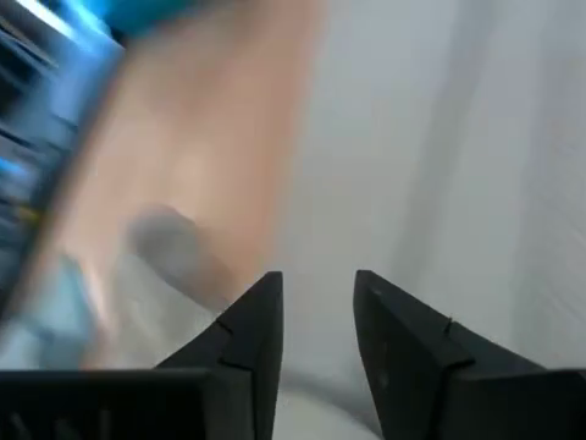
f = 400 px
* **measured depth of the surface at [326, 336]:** 0.218 metres
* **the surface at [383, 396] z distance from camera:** 0.078 metres
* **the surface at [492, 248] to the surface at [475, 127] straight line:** 0.071 metres
